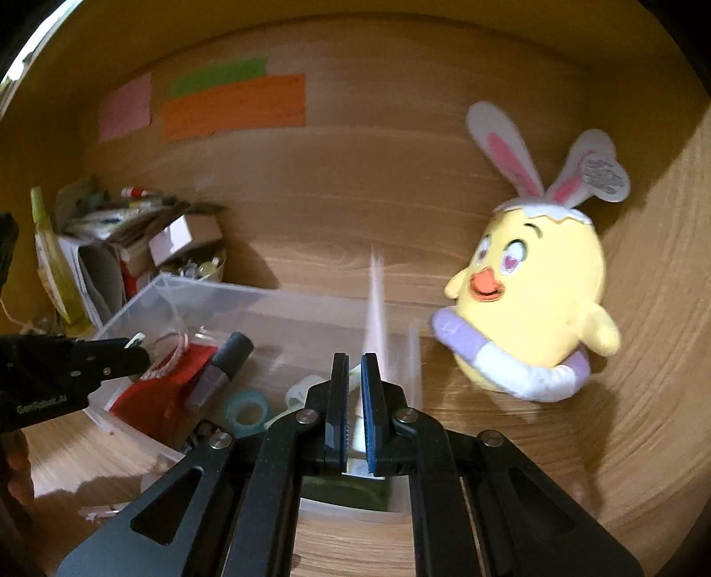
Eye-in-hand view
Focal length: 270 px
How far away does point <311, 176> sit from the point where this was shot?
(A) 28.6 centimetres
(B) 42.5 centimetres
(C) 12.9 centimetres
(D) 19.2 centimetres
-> (A)
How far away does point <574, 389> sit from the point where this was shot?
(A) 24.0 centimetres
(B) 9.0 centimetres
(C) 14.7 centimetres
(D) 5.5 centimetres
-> (C)
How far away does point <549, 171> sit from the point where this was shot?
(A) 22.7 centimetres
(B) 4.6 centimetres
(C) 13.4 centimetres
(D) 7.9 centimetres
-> (A)
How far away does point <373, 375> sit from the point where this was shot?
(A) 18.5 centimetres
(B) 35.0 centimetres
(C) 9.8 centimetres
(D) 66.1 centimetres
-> (C)
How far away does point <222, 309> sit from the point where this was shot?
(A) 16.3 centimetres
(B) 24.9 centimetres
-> (B)
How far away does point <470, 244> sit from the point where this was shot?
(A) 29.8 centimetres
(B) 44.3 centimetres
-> (A)
